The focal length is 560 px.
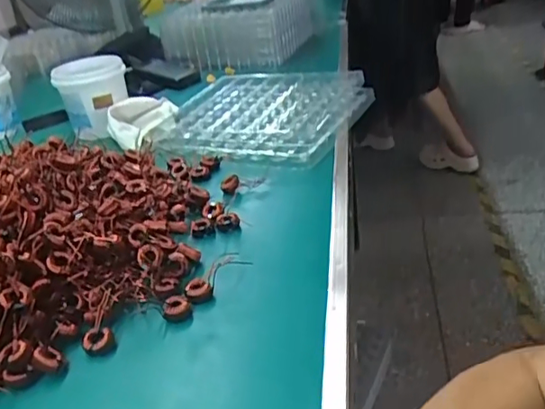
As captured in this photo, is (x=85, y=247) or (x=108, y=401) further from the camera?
(x=85, y=247)

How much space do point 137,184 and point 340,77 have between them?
468mm

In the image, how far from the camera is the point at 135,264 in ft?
1.87

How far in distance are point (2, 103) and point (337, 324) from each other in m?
0.81

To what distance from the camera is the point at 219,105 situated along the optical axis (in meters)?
0.97

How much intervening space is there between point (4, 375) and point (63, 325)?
64 millimetres

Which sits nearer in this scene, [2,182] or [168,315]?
[168,315]

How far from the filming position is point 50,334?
505 millimetres

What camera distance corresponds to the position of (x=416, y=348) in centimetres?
139.4

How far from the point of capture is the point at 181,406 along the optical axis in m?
0.44

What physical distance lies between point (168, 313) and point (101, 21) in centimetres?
122.3

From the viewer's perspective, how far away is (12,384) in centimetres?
47.4

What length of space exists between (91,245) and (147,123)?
0.45 meters

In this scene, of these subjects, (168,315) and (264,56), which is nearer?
(168,315)

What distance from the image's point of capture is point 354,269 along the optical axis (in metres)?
1.52

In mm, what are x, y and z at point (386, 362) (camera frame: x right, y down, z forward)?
(254, 351, 1249)

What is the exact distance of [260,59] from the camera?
1.18 meters

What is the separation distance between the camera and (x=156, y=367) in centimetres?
48.3

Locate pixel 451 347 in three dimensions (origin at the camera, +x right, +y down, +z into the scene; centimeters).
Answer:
(44.6, 35.6, 140.2)

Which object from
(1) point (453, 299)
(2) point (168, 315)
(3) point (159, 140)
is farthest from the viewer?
(1) point (453, 299)

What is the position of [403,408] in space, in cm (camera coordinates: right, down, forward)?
(28.9, 45.2, 124.6)

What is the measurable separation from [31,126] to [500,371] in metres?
0.96

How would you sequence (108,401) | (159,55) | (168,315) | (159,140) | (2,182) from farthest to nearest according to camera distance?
(159,55) > (159,140) > (2,182) > (168,315) > (108,401)
